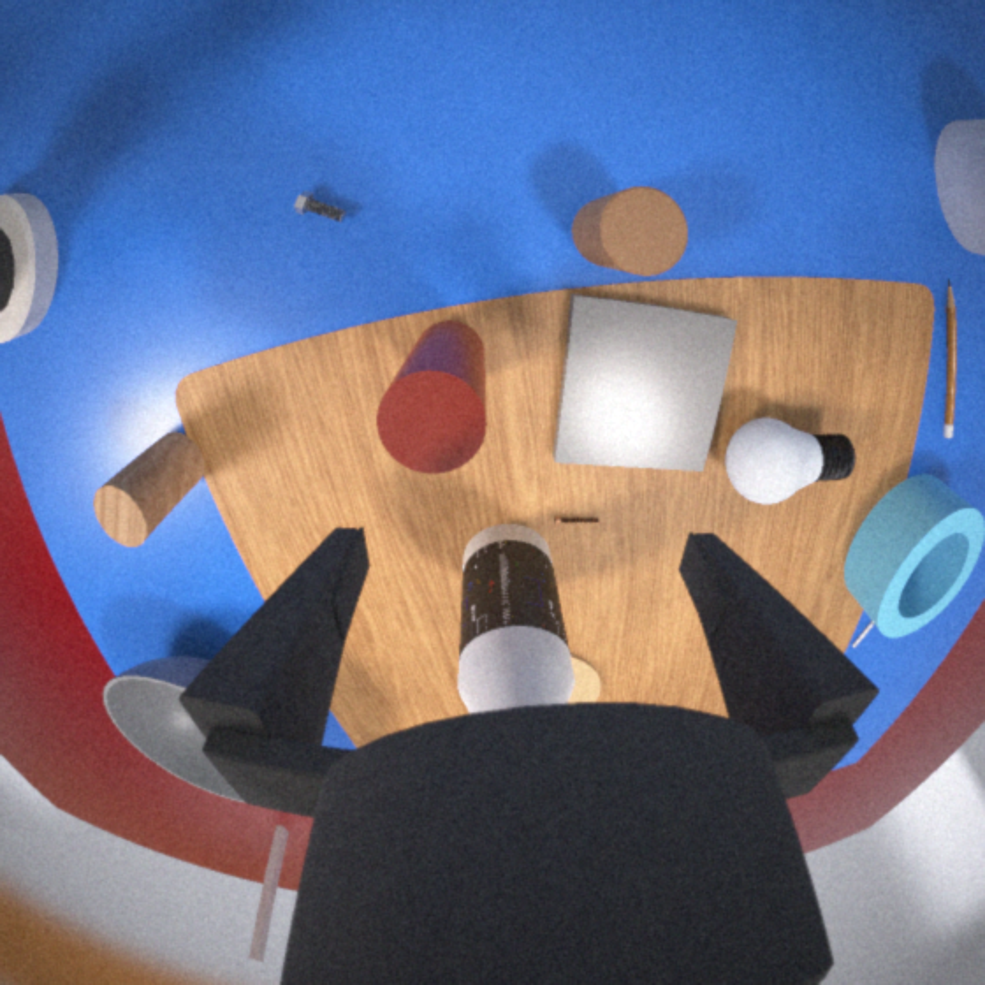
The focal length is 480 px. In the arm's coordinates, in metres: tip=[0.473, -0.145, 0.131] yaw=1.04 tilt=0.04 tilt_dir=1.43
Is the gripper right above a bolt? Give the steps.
Bolt: at (576, 519)
Going straight down, the gripper lands at: (507, 410)
Gap right in the picture ~ 0.039 m
Gap up in the picture ~ -0.060 m
Picture right, in the arm's axes = (cos(yaw), sin(yaw)) = (cos(1.04), sin(1.04)) = (0.506, 0.862)
Picture up, in the arm's axes = (-sin(yaw), cos(yaw)) = (-0.862, 0.506)
Move = gap right * picture right + gap up * picture up = 0.039 * (0.506, 0.862) + (-0.060) * (-0.862, 0.506) = (0.071, 0.003) m
New position = tip + move = (0.473, -0.145) + (0.071, 0.003) = (0.544, -0.142) m
Distance to move = sqrt(0.071**2 + 0.003**2) = 0.071 m
Lined up (within 0.02 m)? 0.071 >= 0.02, so no
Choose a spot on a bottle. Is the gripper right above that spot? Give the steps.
Bottle: at (512, 623)
Going straight down, the gripper lands at: (507, 410)
Gap right in the picture ~ 0.000 m
Gap up in the picture ~ -0.064 m
Picture right, in the arm's axes = (cos(yaw), sin(yaw)) = (cos(1.04), sin(1.04)) = (0.506, 0.862)
Picture up, in the arm's axes = (-sin(yaw), cos(yaw)) = (-0.862, 0.506)
Move = gap right * picture right + gap up * picture up = 0.000 * (0.506, 0.862) + (-0.064) * (-0.862, 0.506) = (0.055, -0.032) m
New position = tip + move = (0.473, -0.145) + (0.055, -0.032) = (0.528, -0.177) m
Distance to move = sqrt(0.055**2 + (-0.032)**2) = 0.064 m
Lined up (within 0.02 m)? 0.064 >= 0.02, so no
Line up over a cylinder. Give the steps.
Cylinder: at (437, 401)
Going straight down, the gripper lands at: (507, 410)
Gap right in the picture ~ -0.025 m
Gap up in the picture ~ 0.034 m
Picture right, in the arm's axes = (cos(yaw), sin(yaw)) = (cos(1.04), sin(1.04)) = (0.506, 0.862)
Picture up, in the arm's axes = (-sin(yaw), cos(yaw)) = (-0.862, 0.506)
Move = gap right * picture right + gap up * picture up = -0.025 * (0.506, 0.862) + 0.034 * (-0.862, 0.506) = (-0.042, -0.004) m
New position = tip + move = (0.473, -0.145) + (-0.042, -0.004) = (0.431, -0.149) m
Distance to move = sqrt((-0.042)**2 + (-0.004)**2) = 0.042 m
Lined up before the move (within 0.02 m)? 0.042 >= 0.02, so no
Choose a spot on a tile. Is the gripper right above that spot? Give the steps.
Tile: at (641, 384)
Going straight down, the gripper lands at: (507, 410)
Gap right in the picture ~ 0.062 m
Gap up in the picture ~ 0.018 m
Picture right, in the arm's axes = (cos(yaw), sin(yaw)) = (cos(1.04), sin(1.04)) = (0.506, 0.862)
Picture up, in the arm's axes = (-sin(yaw), cos(yaw)) = (-0.862, 0.506)
Move = gap right * picture right + gap up * picture up = 0.062 * (0.506, 0.862) + 0.018 * (-0.862, 0.506) = (0.016, 0.063) m
New position = tip + move = (0.473, -0.145) + (0.016, 0.063) = (0.489, -0.082) m
Distance to move = sqrt(0.016**2 + 0.063**2) = 0.065 m
Lined up (within 0.02 m)? 0.065 >= 0.02, so no
